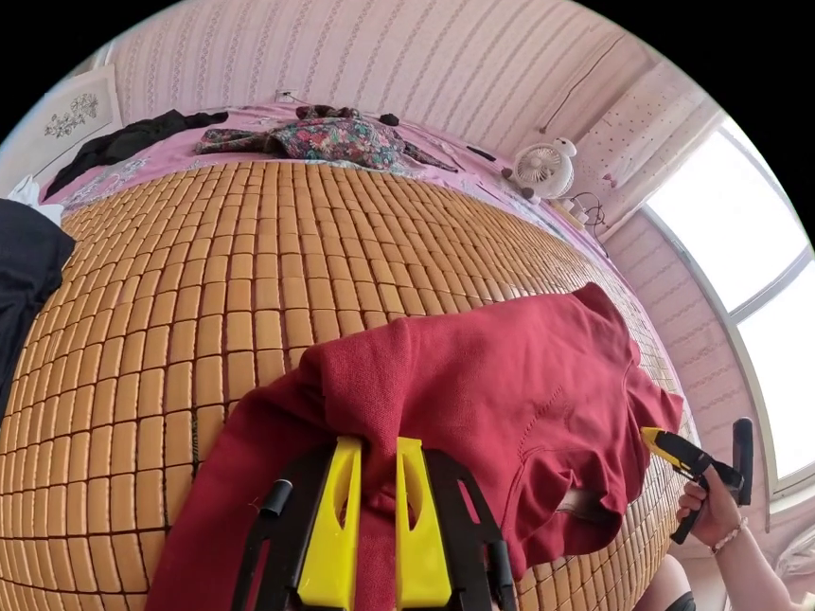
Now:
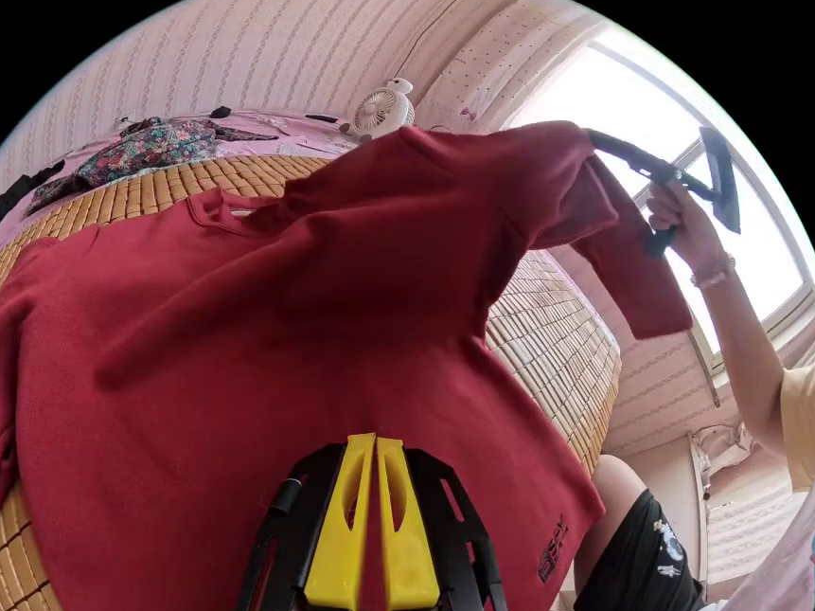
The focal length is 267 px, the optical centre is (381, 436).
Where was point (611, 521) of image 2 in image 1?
[653, 609]
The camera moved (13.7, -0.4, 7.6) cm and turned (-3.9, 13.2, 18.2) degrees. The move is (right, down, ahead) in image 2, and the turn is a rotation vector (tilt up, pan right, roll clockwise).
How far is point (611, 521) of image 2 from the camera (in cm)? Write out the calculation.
Same point in image 1: (653, 609)
Lens distortion: too large to triangulate
Depth ≈ 33.9 cm
